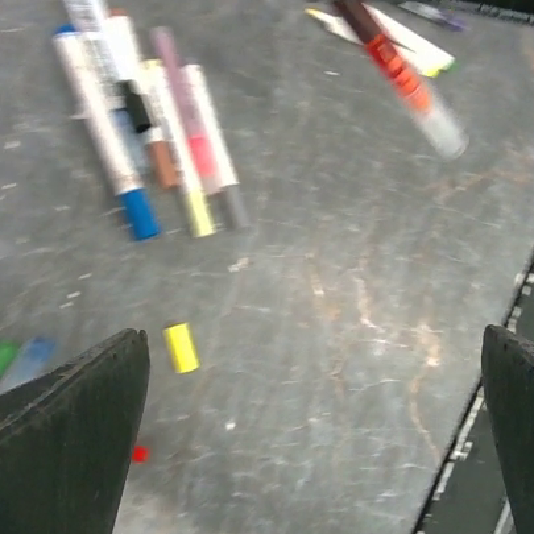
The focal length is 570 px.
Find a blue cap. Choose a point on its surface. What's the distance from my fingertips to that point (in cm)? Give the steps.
Where the fingertips would meet: pixel (312, 339), depth ≈ 14.9 cm
Blue cap: pixel (135, 199), depth ≈ 36.1 cm
Ahead = object depth - fingertip depth = 36.1 - 14.9 = 21.2 cm
Right of the fingertips ≈ -11.5 cm
Down from the fingertips ≈ -6.2 cm
Distance = √(ahead² + right² + down²) = √(21.2² + (-11.5)² + (-6.2)²) = 24.9 cm
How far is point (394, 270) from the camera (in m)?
0.437
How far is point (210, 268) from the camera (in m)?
0.388
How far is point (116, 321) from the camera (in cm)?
36.4
